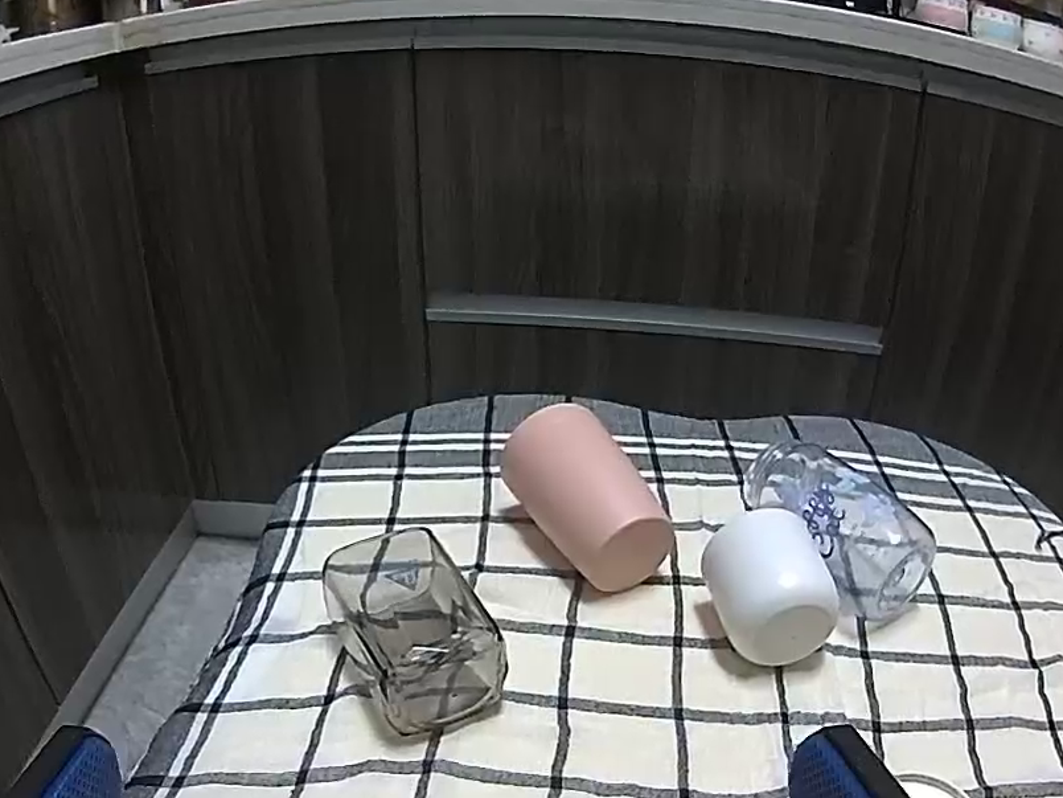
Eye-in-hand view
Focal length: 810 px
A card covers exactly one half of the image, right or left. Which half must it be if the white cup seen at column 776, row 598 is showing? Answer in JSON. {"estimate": "left"}
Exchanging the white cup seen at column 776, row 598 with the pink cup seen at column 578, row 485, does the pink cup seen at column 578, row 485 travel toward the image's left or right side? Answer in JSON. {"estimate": "right"}
